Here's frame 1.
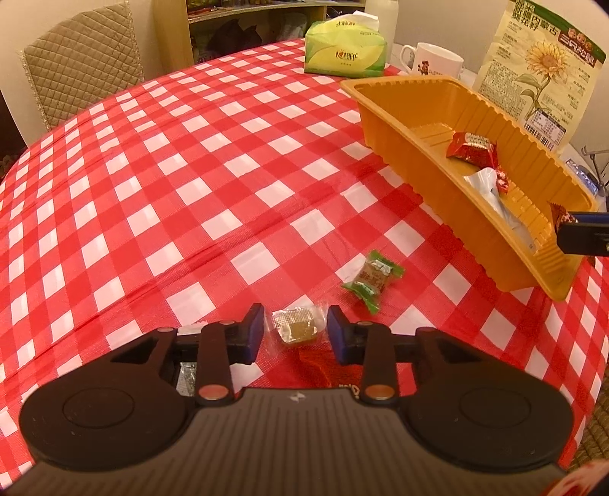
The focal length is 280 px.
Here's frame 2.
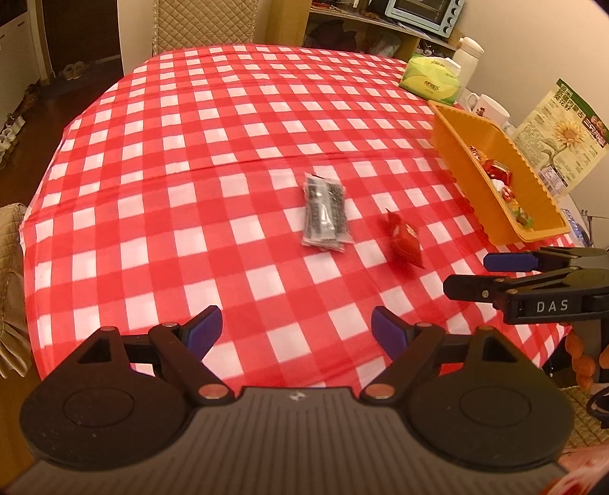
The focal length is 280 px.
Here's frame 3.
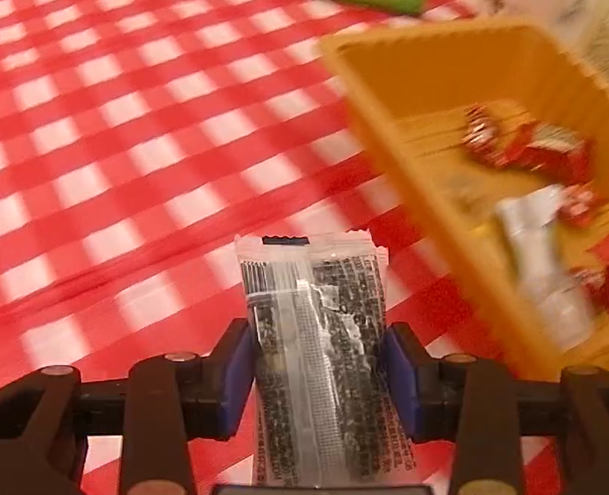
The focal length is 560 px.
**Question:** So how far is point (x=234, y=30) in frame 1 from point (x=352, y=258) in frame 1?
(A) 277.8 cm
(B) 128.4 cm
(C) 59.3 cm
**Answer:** (B)

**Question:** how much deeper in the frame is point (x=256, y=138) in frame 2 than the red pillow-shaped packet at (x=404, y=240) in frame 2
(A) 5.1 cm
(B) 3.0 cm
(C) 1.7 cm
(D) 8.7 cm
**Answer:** (D)

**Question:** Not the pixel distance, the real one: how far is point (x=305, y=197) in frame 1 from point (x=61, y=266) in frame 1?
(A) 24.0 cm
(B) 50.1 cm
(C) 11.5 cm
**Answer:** (A)

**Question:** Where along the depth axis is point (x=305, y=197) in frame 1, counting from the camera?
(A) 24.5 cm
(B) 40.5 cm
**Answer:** (A)

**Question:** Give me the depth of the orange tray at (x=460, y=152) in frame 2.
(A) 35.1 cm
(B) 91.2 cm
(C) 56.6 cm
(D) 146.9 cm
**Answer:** (A)

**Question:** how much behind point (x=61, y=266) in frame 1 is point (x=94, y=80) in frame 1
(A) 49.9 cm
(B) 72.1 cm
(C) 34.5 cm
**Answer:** (A)

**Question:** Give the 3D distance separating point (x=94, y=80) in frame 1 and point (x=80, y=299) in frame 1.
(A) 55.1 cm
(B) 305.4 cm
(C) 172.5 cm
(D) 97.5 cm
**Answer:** (D)

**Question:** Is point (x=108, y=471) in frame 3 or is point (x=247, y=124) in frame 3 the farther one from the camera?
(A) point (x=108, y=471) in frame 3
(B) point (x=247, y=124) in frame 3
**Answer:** (B)

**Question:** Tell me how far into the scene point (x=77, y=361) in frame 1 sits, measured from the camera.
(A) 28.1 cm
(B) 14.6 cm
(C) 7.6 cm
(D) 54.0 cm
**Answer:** (B)

